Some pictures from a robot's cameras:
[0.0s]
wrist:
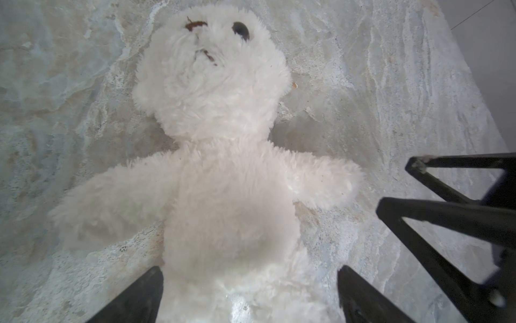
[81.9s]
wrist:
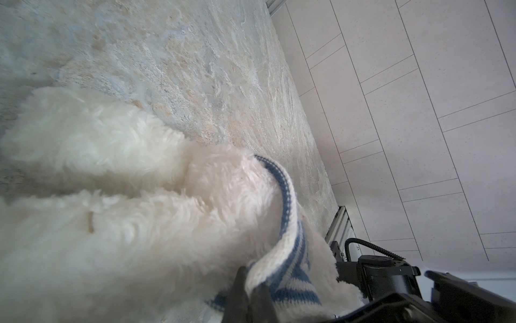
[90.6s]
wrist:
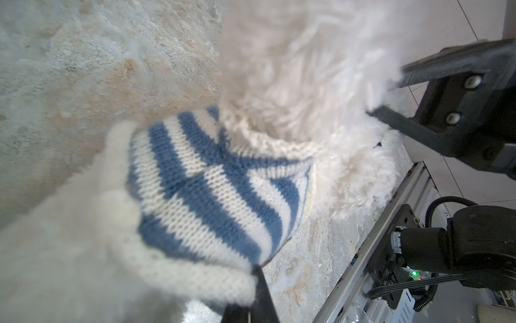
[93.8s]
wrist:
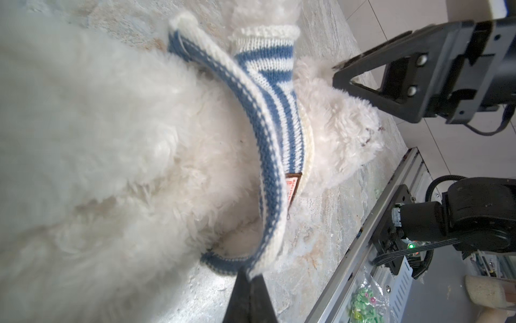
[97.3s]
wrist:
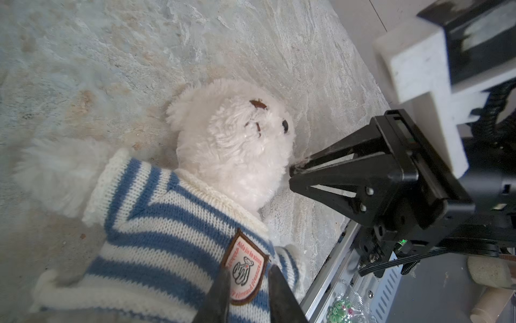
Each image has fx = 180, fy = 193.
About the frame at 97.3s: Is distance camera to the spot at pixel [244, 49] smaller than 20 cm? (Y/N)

N

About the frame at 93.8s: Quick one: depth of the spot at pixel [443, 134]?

I'd say 49.5 cm.

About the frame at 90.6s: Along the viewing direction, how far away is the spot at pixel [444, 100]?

Roughly 13.0 cm.

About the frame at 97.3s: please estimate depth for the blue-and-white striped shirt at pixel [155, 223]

Its depth is about 11.2 cm.

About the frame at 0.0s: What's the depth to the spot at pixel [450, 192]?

Around 17.2 cm.

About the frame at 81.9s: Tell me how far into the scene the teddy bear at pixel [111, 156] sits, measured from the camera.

The depth is 11.0 cm.

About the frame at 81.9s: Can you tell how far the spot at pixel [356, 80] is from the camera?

Approximately 57.1 cm.

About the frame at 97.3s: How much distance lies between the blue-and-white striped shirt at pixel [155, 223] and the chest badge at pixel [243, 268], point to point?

roughly 6.1 cm

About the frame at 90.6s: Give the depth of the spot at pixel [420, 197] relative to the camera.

I'd estimate 43.1 cm.

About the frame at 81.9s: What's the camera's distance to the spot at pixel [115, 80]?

Around 18.1 cm.

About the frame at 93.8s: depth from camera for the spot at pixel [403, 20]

Around 46.9 cm.

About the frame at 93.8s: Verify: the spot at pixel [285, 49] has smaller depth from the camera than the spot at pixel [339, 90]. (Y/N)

Y

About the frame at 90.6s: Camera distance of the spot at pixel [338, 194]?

That's 12.1 cm.

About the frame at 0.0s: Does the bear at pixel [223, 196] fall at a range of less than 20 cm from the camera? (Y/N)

Y

